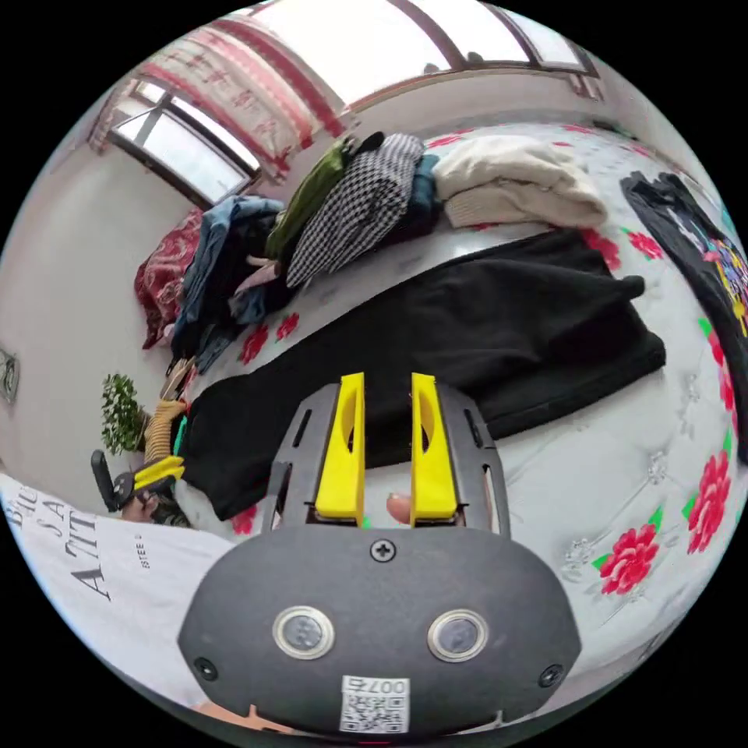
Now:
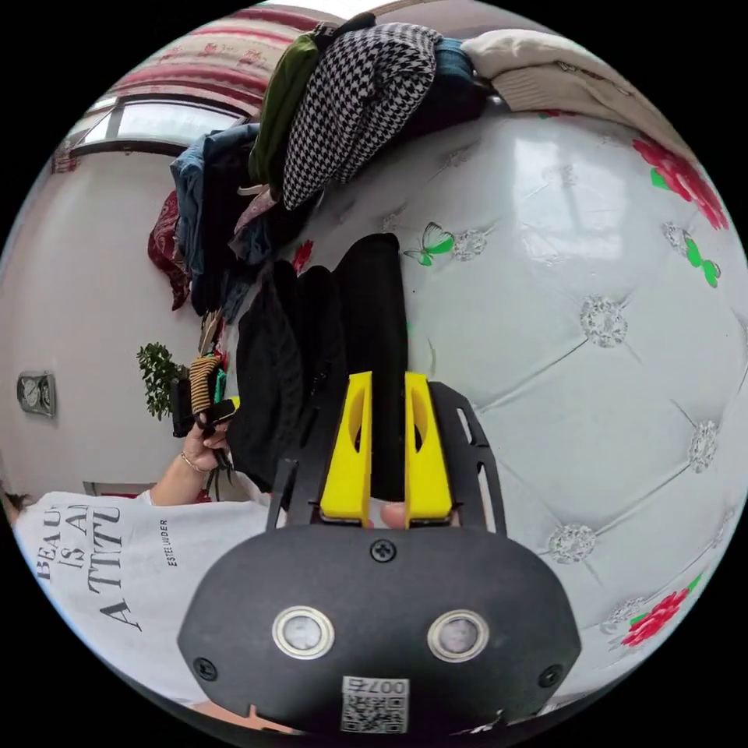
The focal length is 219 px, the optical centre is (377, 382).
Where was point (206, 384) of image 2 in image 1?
[169, 428]
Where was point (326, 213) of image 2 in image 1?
[311, 294]
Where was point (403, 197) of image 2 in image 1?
[373, 292]
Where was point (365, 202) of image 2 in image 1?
[345, 292]
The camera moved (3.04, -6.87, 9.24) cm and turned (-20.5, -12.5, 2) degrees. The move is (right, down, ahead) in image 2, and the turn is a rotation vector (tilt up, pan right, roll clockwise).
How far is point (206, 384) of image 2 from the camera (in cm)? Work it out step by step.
In image 1: (169, 428)
Lens distortion: too large to triangulate
Depth by eye ≈ 77.6 cm
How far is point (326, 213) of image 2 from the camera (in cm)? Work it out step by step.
In image 1: (311, 294)
Lens distortion: too large to triangulate
Depth by eye ≈ 36.5 cm
